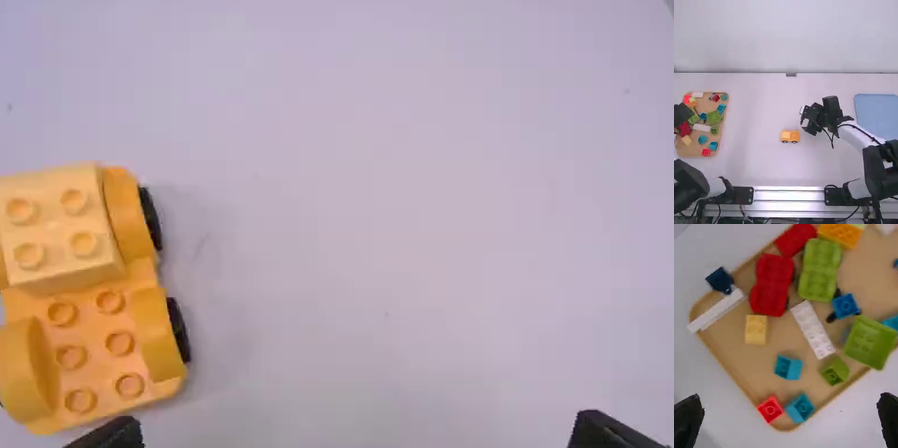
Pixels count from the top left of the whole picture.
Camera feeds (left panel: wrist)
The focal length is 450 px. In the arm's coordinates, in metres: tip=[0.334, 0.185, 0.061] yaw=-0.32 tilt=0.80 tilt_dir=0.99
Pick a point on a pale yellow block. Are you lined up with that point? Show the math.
Pale yellow block: pixel (60, 230)
Spot straight below the gripper: (298, 430)
Gap right in the picture ≈ -0.087 m
Gap up in the picture ≈ 0.065 m
Picture right, in the arm's axes = (cos(yaw), sin(yaw)) = (cos(-0.32), sin(-0.32)) = (0.949, -0.315)
Picture up, in the arm's axes = (-sin(yaw), cos(yaw)) = (0.315, 0.949)
Move = gap right × picture right + gap up × picture up = -0.087 × (0.949, -0.315) + 0.065 × (0.315, 0.949) = (-0.062, 0.089) m
Target = tip + move = (0.334, 0.185) + (-0.062, 0.089) = (0.272, 0.274) m
Distance to move = √((-0.062)² + 0.089²) = 0.108 m
Lined up (within 0.02 m)? 0.108 ≥ 0.02, so no
